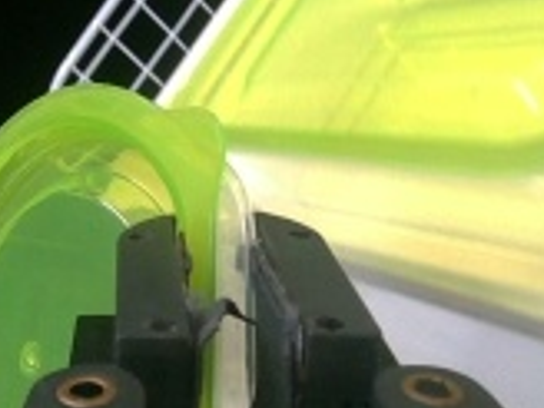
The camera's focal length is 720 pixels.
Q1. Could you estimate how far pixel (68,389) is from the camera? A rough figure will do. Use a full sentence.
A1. Seen from the camera, pixel (68,389) lies at a depth of 0.07 m.

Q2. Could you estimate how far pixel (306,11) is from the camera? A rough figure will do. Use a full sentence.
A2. Seen from the camera, pixel (306,11) lies at a depth of 0.24 m.

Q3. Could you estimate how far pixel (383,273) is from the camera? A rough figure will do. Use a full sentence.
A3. Seen from the camera, pixel (383,273) lies at a depth of 0.21 m.

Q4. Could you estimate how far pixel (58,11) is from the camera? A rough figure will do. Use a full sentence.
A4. Seen from the camera, pixel (58,11) lies at a depth of 1.17 m.

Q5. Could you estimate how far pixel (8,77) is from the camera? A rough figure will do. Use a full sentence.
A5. Seen from the camera, pixel (8,77) lies at a depth of 1.14 m.

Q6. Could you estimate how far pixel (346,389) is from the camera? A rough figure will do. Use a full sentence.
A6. Seen from the camera, pixel (346,389) lies at a depth of 0.08 m.

